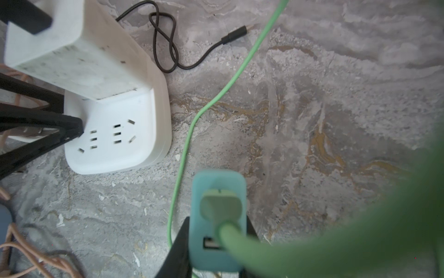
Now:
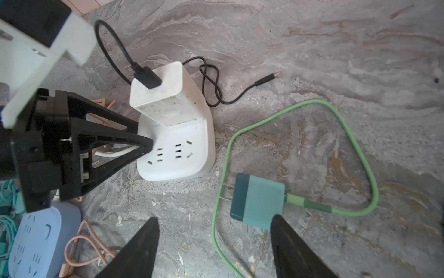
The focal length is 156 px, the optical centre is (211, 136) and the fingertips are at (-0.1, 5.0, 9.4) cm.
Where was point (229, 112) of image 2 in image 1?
[192, 77]
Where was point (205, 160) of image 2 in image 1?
[153, 145]
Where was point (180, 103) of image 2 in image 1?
[92, 60]
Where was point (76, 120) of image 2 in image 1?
out of view
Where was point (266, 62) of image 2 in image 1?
[239, 7]
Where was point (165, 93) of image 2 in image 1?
[57, 41]
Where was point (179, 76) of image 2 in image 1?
[79, 11]
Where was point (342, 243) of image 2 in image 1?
[321, 233]
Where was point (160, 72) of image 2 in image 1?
[50, 6]
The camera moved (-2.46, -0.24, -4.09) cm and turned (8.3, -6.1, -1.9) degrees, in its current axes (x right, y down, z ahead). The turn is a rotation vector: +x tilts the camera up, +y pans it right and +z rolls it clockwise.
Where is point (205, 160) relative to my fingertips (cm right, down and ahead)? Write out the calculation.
Same point in image 1: (153, 145)
Lens distortion: small
With the camera's turn undone = (153, 145) rotated by (-8.3, 6.1, 1.9) degrees = (170, 166)
Shift in x = 170 - 205 = -35 px
Pixels from centre = 170 - 211 = -41 px
Depth = (focal length × move right - pixels from centre × move ahead) / shift = (156 × (-2.46) - (-41) × (-4.09)) / (-35) = (-383.76 - 167.69) / (-35) = -551.45 / (-35) = 15.8 cm
Right of the camera = (x - centre x) × depth / focal length = (205 - 211) × 15.8 / 156 = -0.6 cm
Down from the camera = (y - centre y) × depth / focal length = (160 - 136) × 15.8 / 156 = 2.4 cm
From the fingertips = (right, down, depth) - fingertips = (-0.6, 2.4, 15.8) - (-0.1, 5.0, 9.4) = (-0.5, -2.6, 6.4) cm
Would the fingertips close on that exact spot? no
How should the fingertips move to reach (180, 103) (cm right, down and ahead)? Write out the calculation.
Same point in image 1: (92, 60)
Lens distortion: small
With the camera's turn undone = (92, 60) rotated by (-8.3, 6.1, 1.9) degrees = (124, 87)
Shift in x = 124 - 180 = -56 px
Pixels from centre = 124 - 211 = -87 px
Depth = (focal length × move right - pixels from centre × move ahead) / shift = (156 × (-2.46) - (-87) × (-4.09)) / (-56) = (-383.76 - 355.83) / (-56) = -739.59 / (-56) = 13.2 cm
Right of the camera ≈ -2.6 cm
Down from the camera ≈ -2.6 cm
From the fingertips = (right, down, depth) - fingertips = (-2.6, -2.6, 13.2) - (-0.1, 5.0, 9.4) = (-2.5, -7.6, 3.8) cm
Would the fingertips close on that exact spot? no
